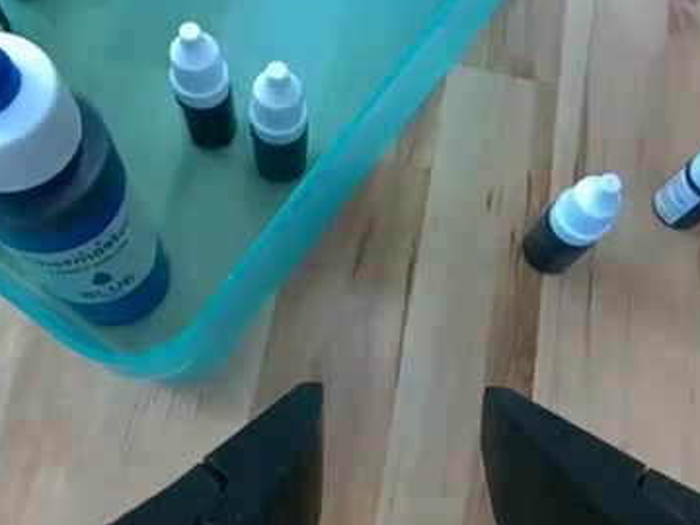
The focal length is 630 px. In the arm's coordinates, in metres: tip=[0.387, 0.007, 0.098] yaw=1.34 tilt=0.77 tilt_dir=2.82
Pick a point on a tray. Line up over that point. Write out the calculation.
Tray: at (367, 16)
Going straight down, the gripper lands at: (366, 492)
Offset right in the image ≈ 0.000 m
Offset up in the image ≈ 0.181 m
Image right, in the arm's axes = (cos(yaw), sin(yaw)) = (cos(1.34), sin(1.34)) = (0.229, 0.973)
Image up, in the arm's axes = (-sin(yaw), cos(yaw)) = (-0.973, 0.229)
Move = offset right · image right + offset up · image up = 0.000 · (0.229, 0.973) + 0.181 · (-0.973, 0.229) = (-0.176, 0.041) m
Target = tip + move = (0.387, 0.007) + (-0.176, 0.041) = (0.211, 0.048) m
Distance to move = √((-0.176)² + 0.041²) = 0.181 m
Lined up before moving (within 0.02 m)? 0.181 ≥ 0.02, so no
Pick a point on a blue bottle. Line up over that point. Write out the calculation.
Blue bottle: at (16, 137)
Going straight down, the gripper lands at: (366, 492)
Offset right in the image ≈ -0.075 m
Offset up in the image ≈ 0.050 m
Image right, in the arm's axes = (cos(yaw), sin(yaw)) = (cos(1.34), sin(1.34)) = (0.229, 0.973)
Image up, in the arm's axes = (-sin(yaw), cos(yaw)) = (-0.973, 0.229)
Move = offset right · image right + offset up · image up = -0.075 · (0.229, 0.973) + 0.050 · (-0.973, 0.229) = (-0.066, -0.062) m
Target = tip + move = (0.387, 0.007) + (-0.066, -0.062) = (0.321, -0.055) m
Distance to move = √((-0.066)² + (-0.062)²) = 0.091 m
Lined up before moving (within 0.02 m)? 0.091 ≥ 0.02, so no
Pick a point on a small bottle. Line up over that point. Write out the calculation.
Small bottle: at (576, 221)
Going straight down, the gripper lands at: (366, 492)
Offset right in the image ≈ 0.060 m
Offset up in the image ≈ 0.075 m
Image right, in the arm's axes = (cos(yaw), sin(yaw)) = (cos(1.34), sin(1.34)) = (0.229, 0.973)
Image up, in the arm's axes = (-sin(yaw), cos(yaw)) = (-0.973, 0.229)
Move = offset right · image right + offset up · image up = 0.060 · (0.229, 0.973) + 0.075 · (-0.973, 0.229) = (-0.059, 0.076) m
Target = tip + move = (0.387, 0.007) + (-0.059, 0.076) = (0.328, 0.083) m
Distance to move = √((-0.059)² + 0.076²) = 0.096 m
Lined up before moving (within 0.02 m)? 0.096 ≥ 0.02, so no
